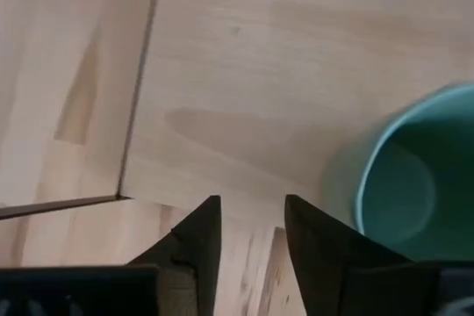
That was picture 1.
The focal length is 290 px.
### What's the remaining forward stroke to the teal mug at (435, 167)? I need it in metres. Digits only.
0.07

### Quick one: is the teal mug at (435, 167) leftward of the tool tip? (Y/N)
N

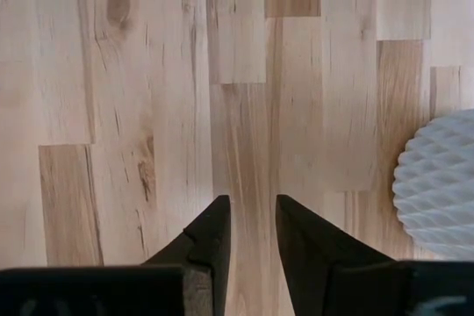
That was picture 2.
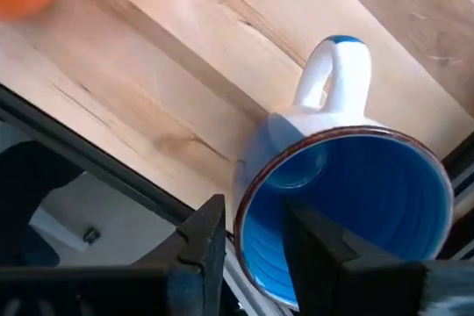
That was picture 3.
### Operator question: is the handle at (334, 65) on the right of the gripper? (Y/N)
Y

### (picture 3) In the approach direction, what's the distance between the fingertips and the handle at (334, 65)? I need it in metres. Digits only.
0.03

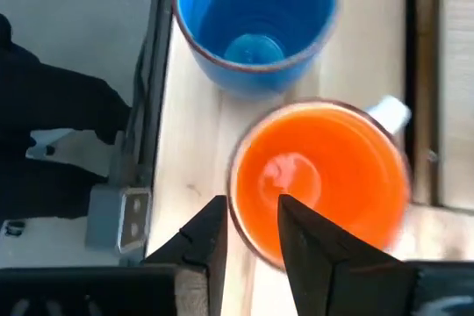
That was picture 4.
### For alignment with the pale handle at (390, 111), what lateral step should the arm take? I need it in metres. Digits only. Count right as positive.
+0.08

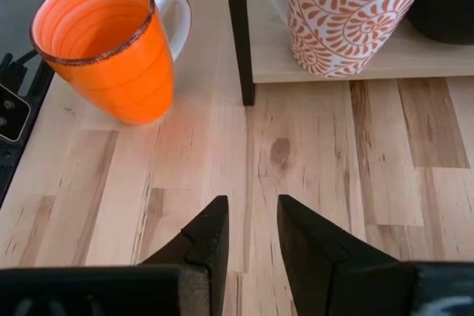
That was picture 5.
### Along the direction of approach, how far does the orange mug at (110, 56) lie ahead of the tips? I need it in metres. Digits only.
0.09

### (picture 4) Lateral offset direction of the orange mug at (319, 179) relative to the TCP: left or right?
right

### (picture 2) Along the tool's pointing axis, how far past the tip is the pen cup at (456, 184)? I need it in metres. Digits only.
0.05

